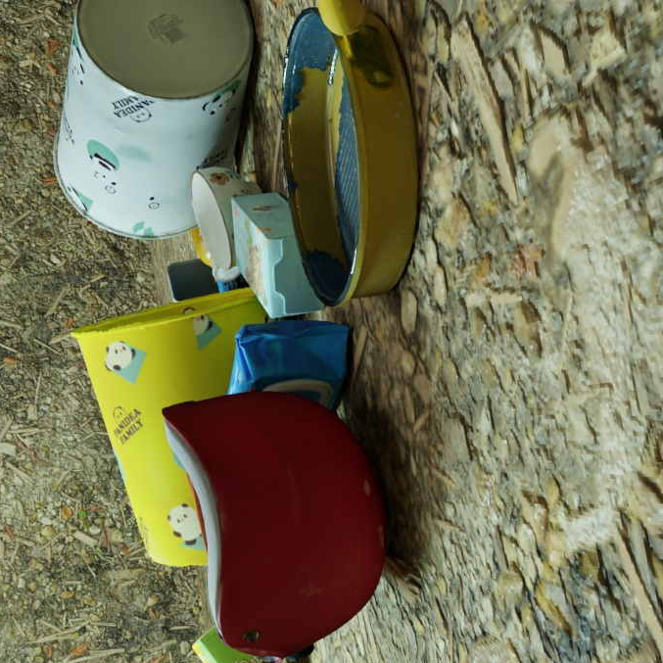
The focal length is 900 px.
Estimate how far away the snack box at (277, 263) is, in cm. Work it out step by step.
Edge pixels: (249, 194), (291, 316)
Physical size ≈ 12.1 cm
Size in pixels = √((291 - 249)² + (316 - 194)²) = 129 px
Depth = focal length × physical size / size in pixels = 900 × 12.1 / 129 = 84.4 cm
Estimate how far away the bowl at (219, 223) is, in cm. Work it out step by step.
Edge pixels: (225, 168), (225, 279)
Physical size ≈ 12.3 cm
Size in pixels = 279 - 168 = 111 px
Depth = focal length × physical size / size in pixels = 900 × 12.3 / 111 = 99.7 cm
